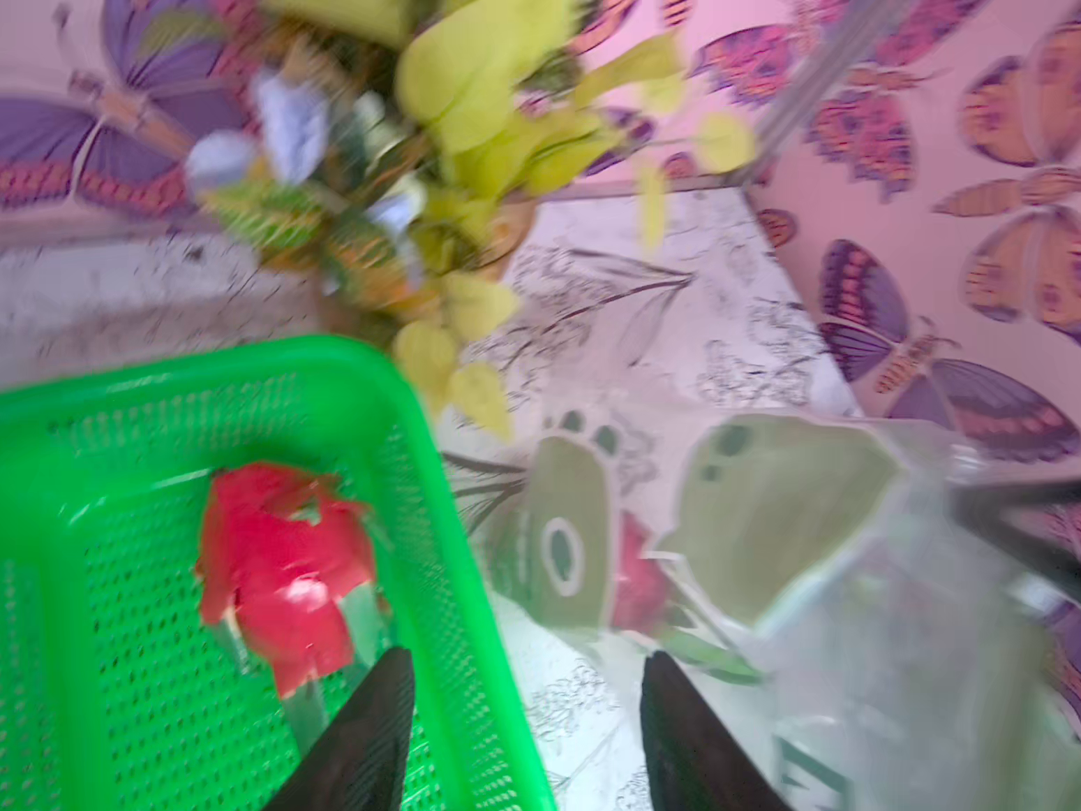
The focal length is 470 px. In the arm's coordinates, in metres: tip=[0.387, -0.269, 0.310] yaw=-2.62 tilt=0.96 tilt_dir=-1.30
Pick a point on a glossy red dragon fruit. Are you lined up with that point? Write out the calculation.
Glossy red dragon fruit: pixel (288, 573)
Where the gripper would land if it went straight down: (399, 661)
Gap right in the image ≈ -0.072 m
Gap up in the image ≈ 0.040 m
Image right, in the arm's axes = (cos(yaw), sin(yaw)) = (cos(-2.62), sin(-2.62)) = (-0.867, -0.498)
Image up, in the arm's axes = (-sin(yaw), cos(yaw)) = (0.498, -0.867)
Move = gap right * image right + gap up * image up = -0.072 * (-0.867, -0.498) + 0.040 * (0.498, -0.867) = (0.082, 0.001) m
Goal = tip + move = (0.387, -0.269) + (0.082, 0.001) = (0.469, -0.268) m
Distance to move = sqrt(0.082^2 + 0.001^2) = 0.082 m
Lined up (within 0.02 m)? 0.082 >= 0.02, so no
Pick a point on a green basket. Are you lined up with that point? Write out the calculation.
Green basket: pixel (317, 355)
Where the gripper would land if it went straight down: (399, 661)
Gap right in the image ≈ -0.079 m
Gap up in the image ≈ 0.167 m
Image right, in the arm's axes = (cos(yaw), sin(yaw)) = (cos(-2.62), sin(-2.62)) = (-0.867, -0.498)
Image up, in the arm's axes = (-sin(yaw), cos(yaw)) = (0.498, -0.867)
Move = gap right * image right + gap up * image up = -0.079 * (-0.867, -0.498) + 0.167 * (0.498, -0.867) = (0.152, -0.105) m
Goal = tip + move = (0.387, -0.269) + (0.152, -0.105) = (0.539, -0.374) m
Distance to move = sqrt(0.152^2 + (-0.105)^2) = 0.185 m
Lined up (within 0.02 m)? 0.185 >= 0.02, so no
